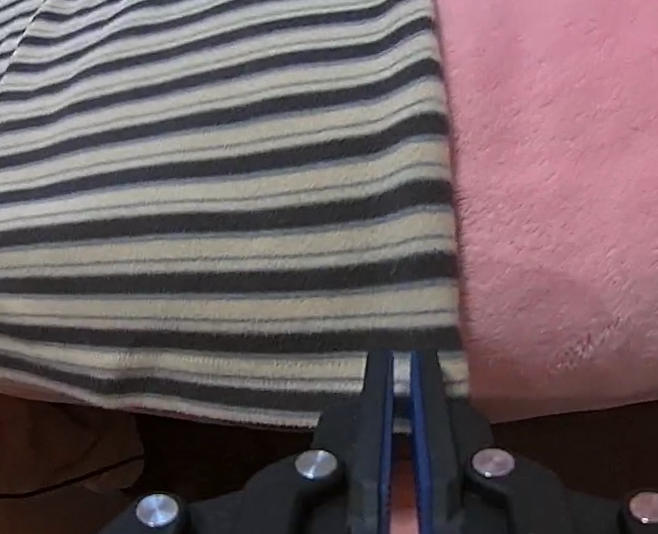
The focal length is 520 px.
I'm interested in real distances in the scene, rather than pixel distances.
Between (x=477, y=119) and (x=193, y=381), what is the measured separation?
11.6 centimetres

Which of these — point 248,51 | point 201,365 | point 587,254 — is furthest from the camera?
point 248,51

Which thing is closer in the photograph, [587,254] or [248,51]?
[587,254]

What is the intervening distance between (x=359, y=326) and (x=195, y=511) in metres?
0.07

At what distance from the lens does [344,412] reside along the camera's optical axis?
0.317 ft

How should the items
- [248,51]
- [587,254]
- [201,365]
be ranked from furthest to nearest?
1. [248,51]
2. [201,365]
3. [587,254]

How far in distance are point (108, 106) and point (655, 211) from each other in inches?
7.66

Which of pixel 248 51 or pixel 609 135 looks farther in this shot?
pixel 248 51

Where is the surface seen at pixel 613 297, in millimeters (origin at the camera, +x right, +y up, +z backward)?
(77, -9, -124)

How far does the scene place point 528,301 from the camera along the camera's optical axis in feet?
0.43

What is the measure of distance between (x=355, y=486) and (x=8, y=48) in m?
0.29

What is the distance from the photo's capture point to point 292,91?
6.29 inches

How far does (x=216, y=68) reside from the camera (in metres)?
0.17

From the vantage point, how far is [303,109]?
0.16 meters

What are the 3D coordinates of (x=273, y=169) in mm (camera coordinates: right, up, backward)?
(-17, 29, -152)

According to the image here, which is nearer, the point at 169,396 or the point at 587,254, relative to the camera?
the point at 587,254

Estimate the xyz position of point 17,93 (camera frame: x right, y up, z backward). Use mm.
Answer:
(-156, 80, -208)

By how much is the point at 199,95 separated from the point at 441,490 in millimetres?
149

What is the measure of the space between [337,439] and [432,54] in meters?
0.11

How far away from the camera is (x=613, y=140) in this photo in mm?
131

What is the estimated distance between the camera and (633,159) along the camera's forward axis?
0.13m

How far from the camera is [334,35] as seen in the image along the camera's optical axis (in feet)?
0.54

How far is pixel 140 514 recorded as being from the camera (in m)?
0.07
